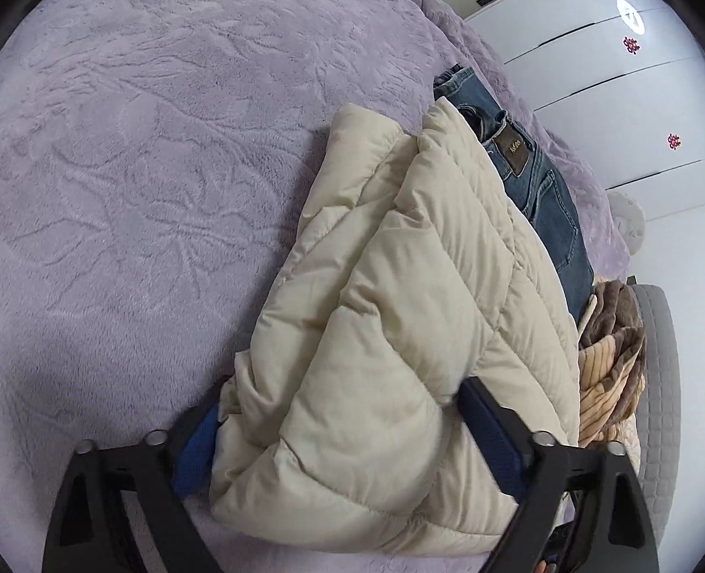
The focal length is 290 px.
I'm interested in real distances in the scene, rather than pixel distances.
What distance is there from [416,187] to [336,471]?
0.098 metres

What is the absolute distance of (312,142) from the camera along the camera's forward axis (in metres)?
0.142

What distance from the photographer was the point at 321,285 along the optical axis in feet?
0.304

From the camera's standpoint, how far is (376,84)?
20.2 cm

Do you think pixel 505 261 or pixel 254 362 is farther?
pixel 505 261

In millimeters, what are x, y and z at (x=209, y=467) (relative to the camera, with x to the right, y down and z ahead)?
(-48, 60, 73)

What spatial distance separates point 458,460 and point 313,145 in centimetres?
16.5

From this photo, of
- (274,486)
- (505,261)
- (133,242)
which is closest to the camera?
(274,486)

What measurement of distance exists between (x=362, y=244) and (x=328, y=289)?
0.81 inches

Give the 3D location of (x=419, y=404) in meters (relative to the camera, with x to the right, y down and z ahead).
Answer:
(0.022, 0.038, 0.086)

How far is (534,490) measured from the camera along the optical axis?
0.145 feet

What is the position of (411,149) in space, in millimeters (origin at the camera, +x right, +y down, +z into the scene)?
(29, -66, 125)

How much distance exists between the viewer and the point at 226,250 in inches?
4.14

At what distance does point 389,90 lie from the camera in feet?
0.695

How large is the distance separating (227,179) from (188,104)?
0.155 ft

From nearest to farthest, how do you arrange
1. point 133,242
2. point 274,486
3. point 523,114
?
1. point 274,486
2. point 133,242
3. point 523,114

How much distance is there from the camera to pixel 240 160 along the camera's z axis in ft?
0.373

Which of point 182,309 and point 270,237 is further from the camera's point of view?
point 270,237

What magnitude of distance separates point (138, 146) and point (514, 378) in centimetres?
18.7

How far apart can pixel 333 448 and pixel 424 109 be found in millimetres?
293

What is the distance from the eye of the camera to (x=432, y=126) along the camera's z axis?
12.7 centimetres

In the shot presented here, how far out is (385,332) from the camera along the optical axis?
8.5 centimetres

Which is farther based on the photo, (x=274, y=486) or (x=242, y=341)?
(x=242, y=341)
